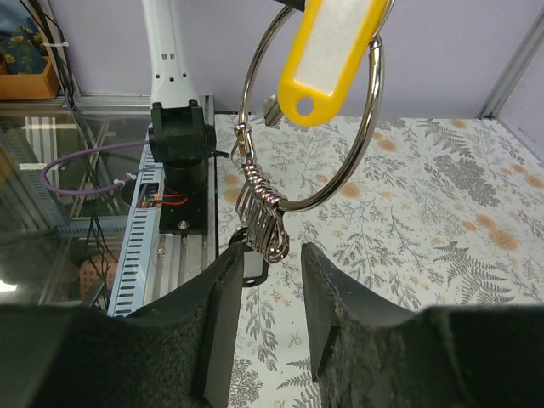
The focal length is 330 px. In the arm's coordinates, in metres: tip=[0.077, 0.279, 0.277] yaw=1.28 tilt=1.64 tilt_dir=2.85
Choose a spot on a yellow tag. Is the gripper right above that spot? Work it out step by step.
Yellow tag: at (337, 29)
Spot straight below the gripper: (273, 249)
Offset right in the picture ≈ 0.010 m
Offset up in the picture ≈ 0.010 m
Picture right, in the arm's axes = (cos(yaw), sin(yaw)) = (cos(1.28), sin(1.28)) = (0.287, 0.958)
Picture up, in the arm's axes = (-sin(yaw), cos(yaw)) = (-0.958, 0.287)
Move = offset right · picture right + offset up · picture up = 0.010 · (0.287, 0.958) + 0.010 · (-0.958, 0.287) = (-0.007, 0.012) m
New position = tip + move = (0.077, 0.279) + (-0.007, 0.012) = (0.070, 0.291) m
Distance to move = √((-0.007)² + 0.012²) = 0.014 m
Lined up (within 0.02 m)? 0.014 < 0.02, so yes
